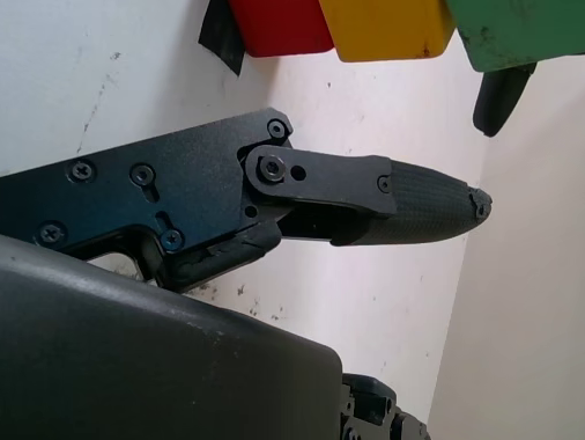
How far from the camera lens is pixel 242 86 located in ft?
0.768

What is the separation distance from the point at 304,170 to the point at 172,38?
0.435ft

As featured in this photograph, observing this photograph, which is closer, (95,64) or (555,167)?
(95,64)

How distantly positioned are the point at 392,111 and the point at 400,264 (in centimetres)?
16.0

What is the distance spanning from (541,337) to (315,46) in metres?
0.589

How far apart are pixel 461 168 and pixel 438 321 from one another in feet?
0.719

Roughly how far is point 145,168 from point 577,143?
0.786 metres

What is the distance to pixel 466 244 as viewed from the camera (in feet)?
2.337

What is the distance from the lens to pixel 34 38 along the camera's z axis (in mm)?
149

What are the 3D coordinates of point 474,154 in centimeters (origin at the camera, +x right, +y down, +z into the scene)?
(27.0, -9.7, 67.0)

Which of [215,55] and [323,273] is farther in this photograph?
[323,273]

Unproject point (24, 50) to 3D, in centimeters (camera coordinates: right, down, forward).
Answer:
(-8.4, -5.3, 14.7)

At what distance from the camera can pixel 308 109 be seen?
0.287m

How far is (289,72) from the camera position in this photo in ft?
0.871

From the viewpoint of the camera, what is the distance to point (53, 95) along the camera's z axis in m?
0.156

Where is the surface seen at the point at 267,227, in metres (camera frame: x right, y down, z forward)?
(-0.005, 0.002, 0.087)

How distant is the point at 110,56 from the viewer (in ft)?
0.562

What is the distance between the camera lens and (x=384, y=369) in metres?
0.480

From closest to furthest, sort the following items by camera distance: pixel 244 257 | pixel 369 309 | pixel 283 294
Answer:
pixel 244 257 → pixel 283 294 → pixel 369 309

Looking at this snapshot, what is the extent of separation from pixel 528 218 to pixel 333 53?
1.714 ft

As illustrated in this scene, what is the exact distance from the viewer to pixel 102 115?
0.563ft

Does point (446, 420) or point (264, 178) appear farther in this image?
point (446, 420)

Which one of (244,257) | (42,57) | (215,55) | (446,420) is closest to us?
(244,257)
